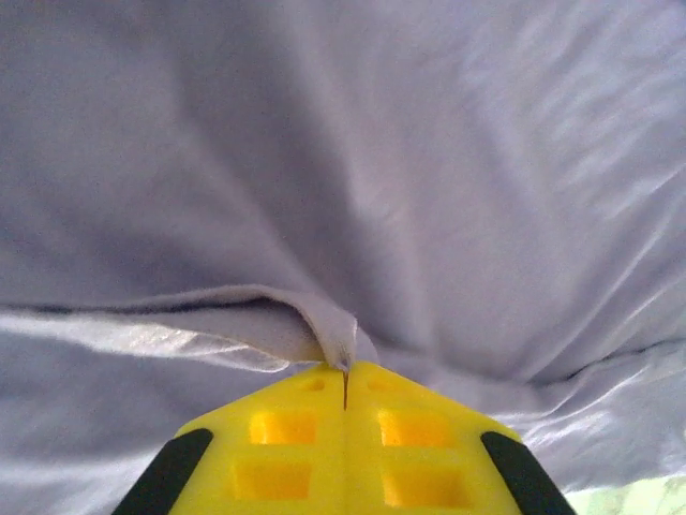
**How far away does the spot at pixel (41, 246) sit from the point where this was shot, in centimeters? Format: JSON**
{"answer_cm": 10.4}

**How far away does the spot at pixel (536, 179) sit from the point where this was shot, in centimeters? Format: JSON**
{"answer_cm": 18.4}

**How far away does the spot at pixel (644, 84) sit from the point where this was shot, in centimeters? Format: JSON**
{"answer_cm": 19.8}

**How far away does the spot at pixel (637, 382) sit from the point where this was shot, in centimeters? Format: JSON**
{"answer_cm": 31.3}

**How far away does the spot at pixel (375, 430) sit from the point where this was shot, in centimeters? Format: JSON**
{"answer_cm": 6.6}

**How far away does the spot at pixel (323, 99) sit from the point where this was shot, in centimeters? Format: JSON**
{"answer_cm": 12.6}

